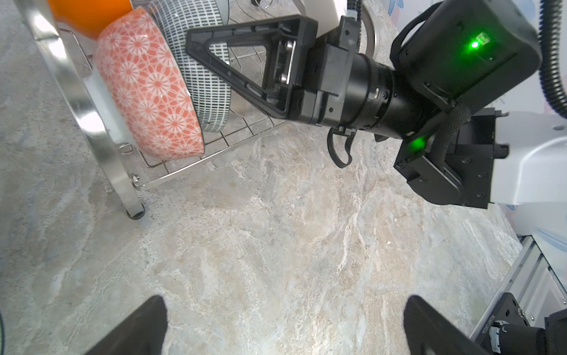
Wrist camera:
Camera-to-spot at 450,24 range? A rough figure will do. 15 centimeters.
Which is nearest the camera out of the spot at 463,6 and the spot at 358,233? The spot at 463,6.
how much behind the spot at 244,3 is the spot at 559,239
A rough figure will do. 13 centimeters.
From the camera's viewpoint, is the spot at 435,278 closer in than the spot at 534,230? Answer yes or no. Yes.
